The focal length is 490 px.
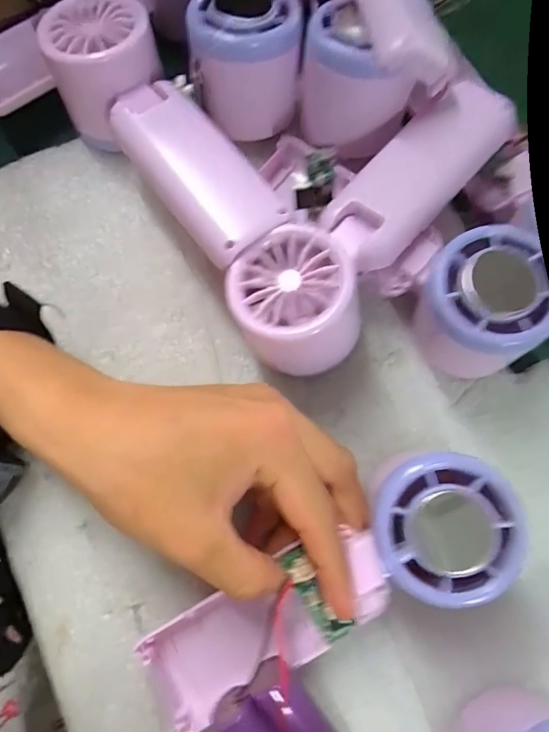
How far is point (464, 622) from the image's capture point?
0.225 m

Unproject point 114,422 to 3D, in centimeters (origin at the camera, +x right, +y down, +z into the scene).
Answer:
(-6.0, 2.1, 18.5)

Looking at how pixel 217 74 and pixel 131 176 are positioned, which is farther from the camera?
pixel 131 176

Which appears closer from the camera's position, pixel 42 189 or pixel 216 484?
pixel 216 484

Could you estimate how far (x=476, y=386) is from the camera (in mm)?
251

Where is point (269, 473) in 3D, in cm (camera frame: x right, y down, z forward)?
(-0.2, 4.0, 18.1)

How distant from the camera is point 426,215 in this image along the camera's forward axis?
22.9 centimetres

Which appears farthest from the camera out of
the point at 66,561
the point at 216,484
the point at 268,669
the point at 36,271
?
the point at 36,271

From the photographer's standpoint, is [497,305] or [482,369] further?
[482,369]

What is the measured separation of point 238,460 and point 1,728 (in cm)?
14.2

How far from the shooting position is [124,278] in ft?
0.872

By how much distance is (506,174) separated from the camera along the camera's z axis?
249 mm

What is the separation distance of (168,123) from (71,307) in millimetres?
105

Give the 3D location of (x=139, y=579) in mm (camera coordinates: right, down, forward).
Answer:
(-62, 98, 227)

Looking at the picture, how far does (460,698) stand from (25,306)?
0.850 feet

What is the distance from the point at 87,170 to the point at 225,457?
0.638 feet

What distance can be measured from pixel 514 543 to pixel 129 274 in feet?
0.721

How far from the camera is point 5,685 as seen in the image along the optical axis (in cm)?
20.0

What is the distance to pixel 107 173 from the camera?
0.913ft

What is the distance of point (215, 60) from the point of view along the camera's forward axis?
0.234 meters

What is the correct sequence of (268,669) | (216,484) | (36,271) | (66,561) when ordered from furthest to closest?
1. (36,271)
2. (66,561)
3. (268,669)
4. (216,484)

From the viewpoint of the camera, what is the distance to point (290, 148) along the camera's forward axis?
0.270 meters

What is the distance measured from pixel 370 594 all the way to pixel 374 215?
0.166 metres
